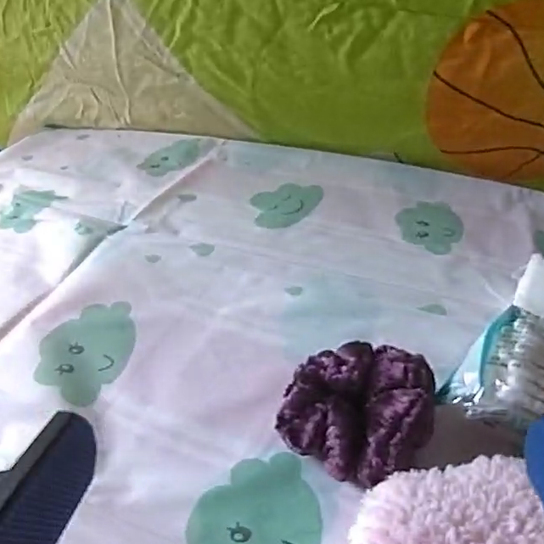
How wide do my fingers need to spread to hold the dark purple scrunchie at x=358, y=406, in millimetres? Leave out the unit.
54
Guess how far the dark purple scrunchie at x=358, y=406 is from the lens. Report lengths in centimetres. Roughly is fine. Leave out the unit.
17
